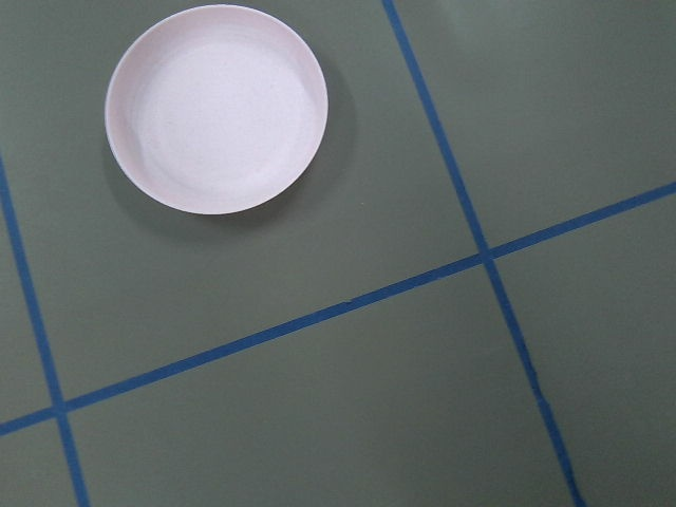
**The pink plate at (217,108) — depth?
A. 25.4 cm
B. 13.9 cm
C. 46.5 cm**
C

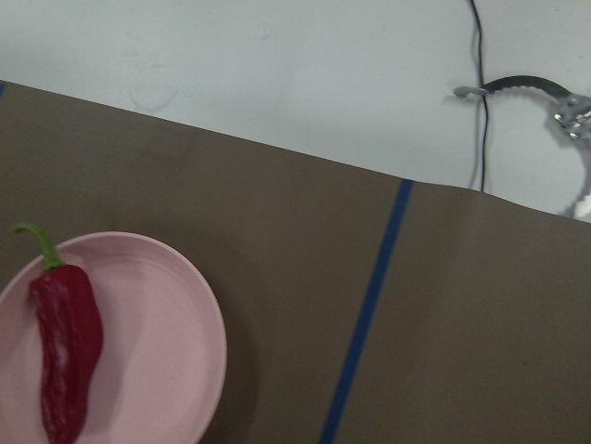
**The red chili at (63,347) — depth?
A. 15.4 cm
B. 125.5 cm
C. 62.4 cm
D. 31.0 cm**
D

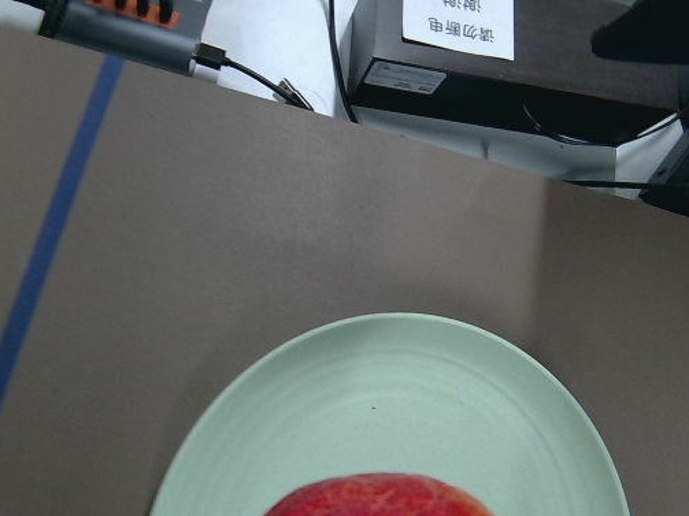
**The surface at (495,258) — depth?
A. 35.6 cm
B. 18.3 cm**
A

